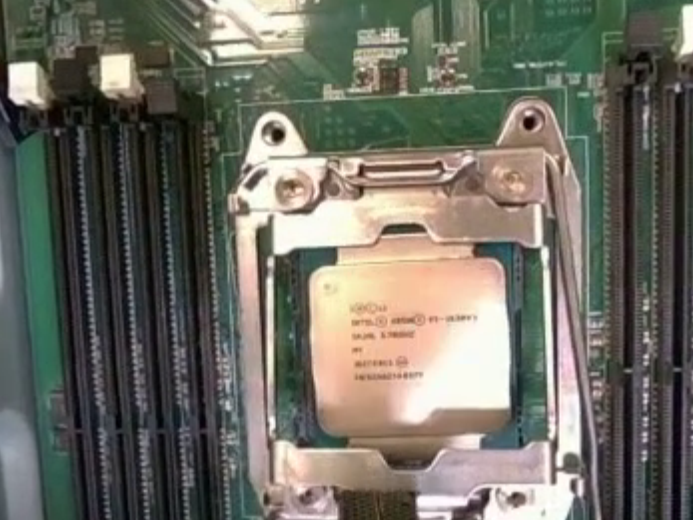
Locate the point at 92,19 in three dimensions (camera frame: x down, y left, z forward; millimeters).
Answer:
(-56, 59, 180)

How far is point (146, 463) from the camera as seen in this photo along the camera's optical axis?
0.19 meters

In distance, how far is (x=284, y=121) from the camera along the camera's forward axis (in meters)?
0.18

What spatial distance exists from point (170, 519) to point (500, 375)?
86 mm

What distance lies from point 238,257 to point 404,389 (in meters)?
0.05

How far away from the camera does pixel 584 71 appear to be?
171mm

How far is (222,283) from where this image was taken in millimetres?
183

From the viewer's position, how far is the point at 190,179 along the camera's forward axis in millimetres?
178

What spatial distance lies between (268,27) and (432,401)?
9.1 cm

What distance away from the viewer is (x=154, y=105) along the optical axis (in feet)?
0.53

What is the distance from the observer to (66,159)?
0.584 ft

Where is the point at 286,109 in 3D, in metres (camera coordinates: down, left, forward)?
(-0.034, 0.014, 0.178)

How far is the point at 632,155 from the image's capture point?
0.17 metres

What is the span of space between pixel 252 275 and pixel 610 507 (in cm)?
9.6

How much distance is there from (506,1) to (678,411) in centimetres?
9.6

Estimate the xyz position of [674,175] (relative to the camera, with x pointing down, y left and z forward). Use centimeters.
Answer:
(-1.8, -6.9, 16.8)

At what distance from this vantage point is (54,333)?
188 millimetres
